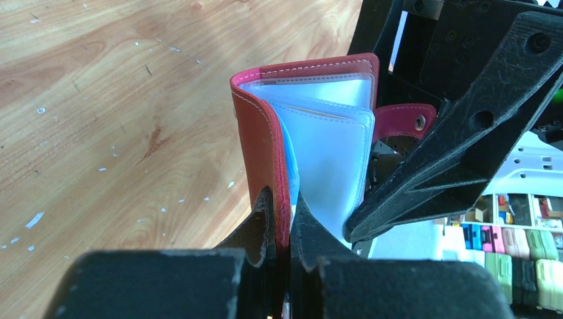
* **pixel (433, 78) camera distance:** 6 inches.
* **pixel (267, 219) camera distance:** 4 inches.
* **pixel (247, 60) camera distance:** 10 inches.
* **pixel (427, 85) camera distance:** 6 inches.
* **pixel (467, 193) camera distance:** 6 inches.
